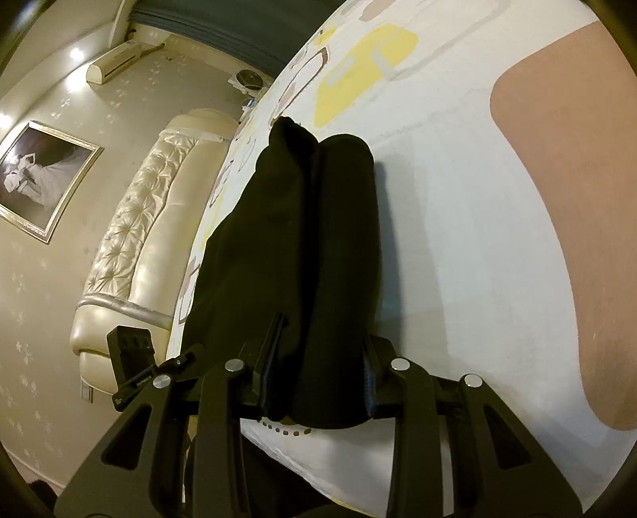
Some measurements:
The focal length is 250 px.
The spot at pixel (x=473, y=379) closer than the spot at pixel (x=130, y=187)? (yes/no)
Answer:
yes
What's the depth to the spot at pixel (x=170, y=150)? Tell me briefly.
Answer:
The spot at pixel (x=170, y=150) sits about 135 cm away.
How much distance separates the camera from the spot at pixel (x=203, y=232)? Tell me briefly.
Answer:
Roughly 94 cm from the viewpoint.
what is distance between the spot at pixel (x=170, y=150) and the spot at pixel (x=473, y=379)
Tell me briefly.
Answer:
Around 185 cm, point to point.
Identify the one closer to the camera: the spot at pixel (x=503, y=155) or the spot at pixel (x=221, y=79). Tell me briefly.
Answer:
The nearer one is the spot at pixel (x=503, y=155).
Distance from the spot at pixel (x=130, y=187) to the spot at pixel (x=221, y=79)? Tell me briefly.
Answer:
Around 197 cm, point to point.
